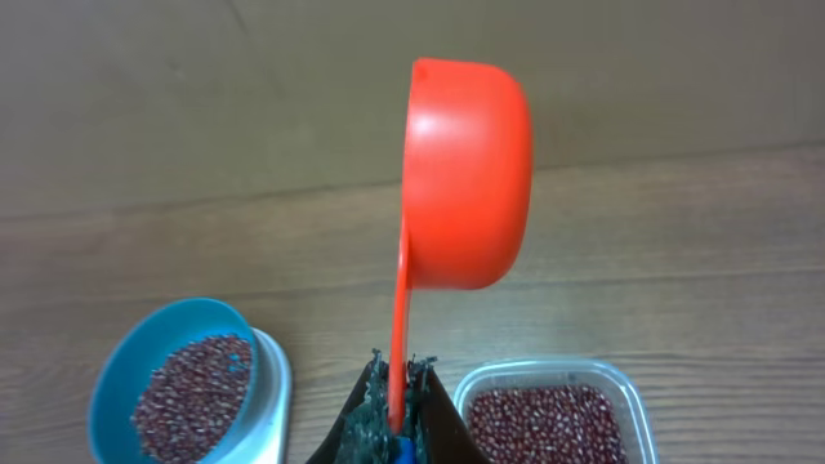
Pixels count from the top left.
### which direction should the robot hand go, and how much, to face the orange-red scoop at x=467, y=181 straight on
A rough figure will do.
Right by 0.01 m, up by 0.04 m

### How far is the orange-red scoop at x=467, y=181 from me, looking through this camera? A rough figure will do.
0.09 m

